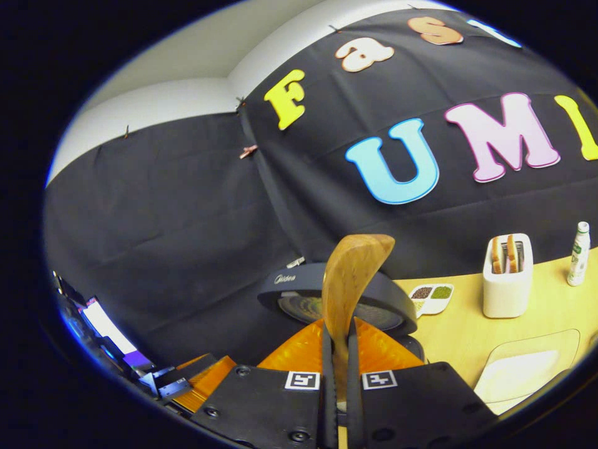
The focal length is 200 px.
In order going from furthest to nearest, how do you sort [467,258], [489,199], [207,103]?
1. [207,103]
2. [467,258]
3. [489,199]

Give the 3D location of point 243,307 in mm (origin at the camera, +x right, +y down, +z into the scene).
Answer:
(-329, 514, 1012)

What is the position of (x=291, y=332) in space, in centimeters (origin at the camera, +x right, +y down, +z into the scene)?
(-8.1, 75.8, 109.6)

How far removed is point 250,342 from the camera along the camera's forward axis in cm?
97.9

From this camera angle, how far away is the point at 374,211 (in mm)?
725

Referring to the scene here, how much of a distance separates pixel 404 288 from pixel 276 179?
0.830 metres

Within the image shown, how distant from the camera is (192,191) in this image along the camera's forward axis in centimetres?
94.2

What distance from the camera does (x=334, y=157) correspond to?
73.9cm

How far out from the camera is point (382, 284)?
195 mm

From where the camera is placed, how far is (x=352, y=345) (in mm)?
88

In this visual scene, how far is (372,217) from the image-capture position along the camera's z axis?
736mm

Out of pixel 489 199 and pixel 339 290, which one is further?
pixel 489 199

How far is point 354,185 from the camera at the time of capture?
2.400 ft

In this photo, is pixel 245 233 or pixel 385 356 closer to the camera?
pixel 385 356

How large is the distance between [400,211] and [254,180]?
761mm

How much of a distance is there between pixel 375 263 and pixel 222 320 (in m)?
1.123

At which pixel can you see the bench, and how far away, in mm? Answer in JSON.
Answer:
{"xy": [468, 337], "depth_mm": 286}

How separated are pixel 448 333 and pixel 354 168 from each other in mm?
708
